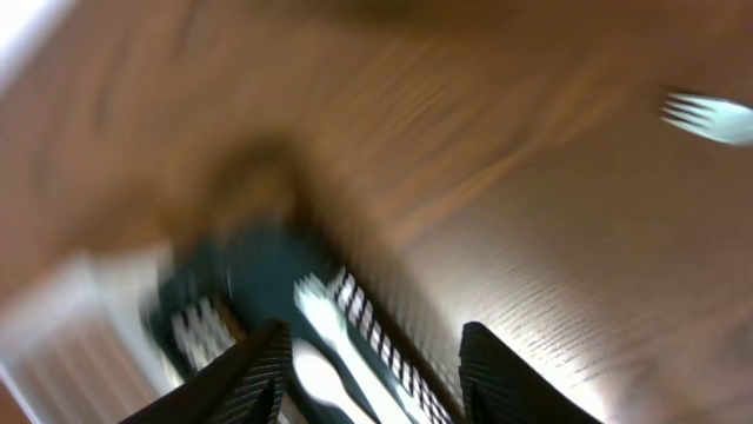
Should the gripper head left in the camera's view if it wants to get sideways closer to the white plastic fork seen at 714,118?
No
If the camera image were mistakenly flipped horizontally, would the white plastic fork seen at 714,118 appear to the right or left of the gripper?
Left
